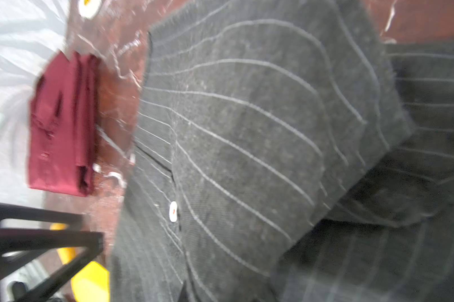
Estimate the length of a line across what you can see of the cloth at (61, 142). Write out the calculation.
Physical size ≈ 23.5 cm
Edge pixels: (59, 192), (65, 56)
Apparent size = sqrt((65 - 59)^2 + (192 - 56)^2) = 136 px
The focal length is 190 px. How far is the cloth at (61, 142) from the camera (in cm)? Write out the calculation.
Distance = focal length * physical size / apparent size = 190 * 23.5 / 136 = 32.8 cm
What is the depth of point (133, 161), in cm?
26.0
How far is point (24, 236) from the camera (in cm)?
11.6
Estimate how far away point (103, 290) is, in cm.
24.8
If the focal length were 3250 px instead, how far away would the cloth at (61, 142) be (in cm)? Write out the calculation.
Distance = focal length * physical size / apparent size = 3250 * 23.5 / 136 = 561.6 cm
